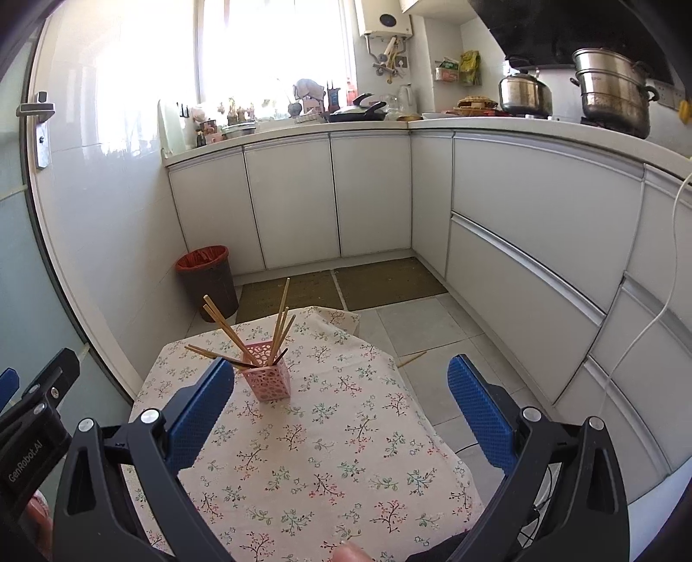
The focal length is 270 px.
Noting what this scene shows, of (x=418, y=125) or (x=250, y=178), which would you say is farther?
(x=250, y=178)

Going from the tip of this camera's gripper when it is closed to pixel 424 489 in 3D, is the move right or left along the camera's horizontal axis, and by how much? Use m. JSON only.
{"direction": "right", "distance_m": 0.126}

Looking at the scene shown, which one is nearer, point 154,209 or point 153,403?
point 153,403

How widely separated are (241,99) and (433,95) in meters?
1.259

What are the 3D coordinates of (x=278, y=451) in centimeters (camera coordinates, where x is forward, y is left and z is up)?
(39.1, 11.1, -29.0)

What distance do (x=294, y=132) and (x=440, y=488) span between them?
131.3 centimetres

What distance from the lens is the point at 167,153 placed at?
0.971 meters

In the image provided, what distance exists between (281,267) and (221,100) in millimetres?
1266

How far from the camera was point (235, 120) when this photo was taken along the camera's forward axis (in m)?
1.430

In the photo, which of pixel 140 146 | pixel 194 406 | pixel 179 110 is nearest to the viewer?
pixel 194 406

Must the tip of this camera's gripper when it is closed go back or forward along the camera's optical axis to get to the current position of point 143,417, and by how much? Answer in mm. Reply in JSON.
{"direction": "back", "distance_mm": 70}

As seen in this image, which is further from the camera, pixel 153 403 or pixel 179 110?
pixel 179 110

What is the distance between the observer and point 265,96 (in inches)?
56.14

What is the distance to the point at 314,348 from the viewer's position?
2.041ft

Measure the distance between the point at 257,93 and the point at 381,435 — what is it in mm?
1993

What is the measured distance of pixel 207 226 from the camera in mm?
1202

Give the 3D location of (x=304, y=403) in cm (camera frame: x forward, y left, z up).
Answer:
(48.3, 7.4, -23.1)

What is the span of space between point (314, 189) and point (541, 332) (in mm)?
1113

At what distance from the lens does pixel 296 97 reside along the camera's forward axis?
1.233 metres

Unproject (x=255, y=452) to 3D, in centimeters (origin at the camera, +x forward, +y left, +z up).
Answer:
(38.8, 15.4, -29.7)

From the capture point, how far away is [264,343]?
0.501 m

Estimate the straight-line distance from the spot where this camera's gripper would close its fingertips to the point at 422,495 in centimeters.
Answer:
35.3

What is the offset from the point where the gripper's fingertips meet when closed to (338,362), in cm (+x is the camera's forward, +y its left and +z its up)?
(44.5, 0.9, -13.3)

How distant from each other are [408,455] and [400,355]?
560 millimetres

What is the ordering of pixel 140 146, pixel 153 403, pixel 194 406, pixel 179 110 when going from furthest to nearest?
pixel 179 110 → pixel 140 146 → pixel 153 403 → pixel 194 406

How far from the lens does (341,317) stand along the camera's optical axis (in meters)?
0.787

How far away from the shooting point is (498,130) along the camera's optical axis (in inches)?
22.99
